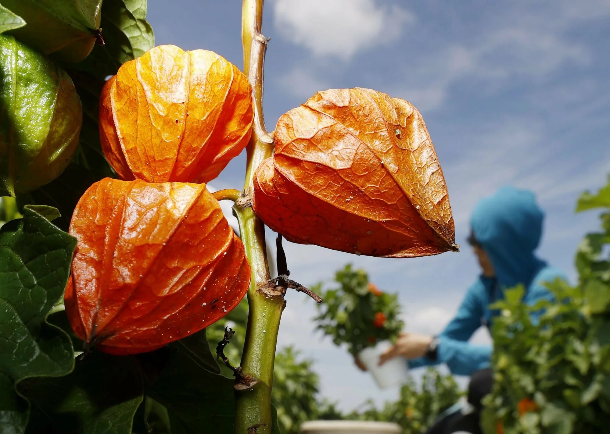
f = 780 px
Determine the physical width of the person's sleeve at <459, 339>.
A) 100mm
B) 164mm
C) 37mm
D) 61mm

B

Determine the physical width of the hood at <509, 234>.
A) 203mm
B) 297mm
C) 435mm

A

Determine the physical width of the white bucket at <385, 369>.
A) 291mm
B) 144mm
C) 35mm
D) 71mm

B

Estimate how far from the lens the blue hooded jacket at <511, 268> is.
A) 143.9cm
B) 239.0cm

B

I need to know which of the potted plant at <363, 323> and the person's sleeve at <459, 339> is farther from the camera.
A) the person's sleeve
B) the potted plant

A

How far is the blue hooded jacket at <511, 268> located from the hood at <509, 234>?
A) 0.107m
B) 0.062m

A

